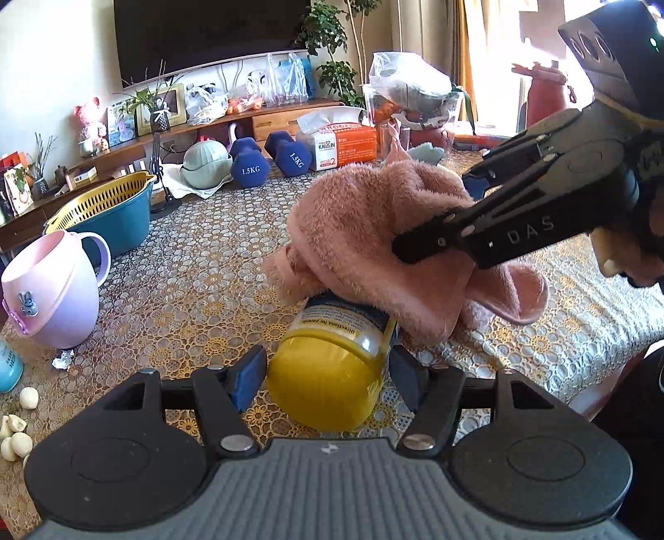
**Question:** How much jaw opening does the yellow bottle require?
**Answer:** around 5.1 centimetres

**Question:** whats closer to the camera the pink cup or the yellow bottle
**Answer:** the yellow bottle

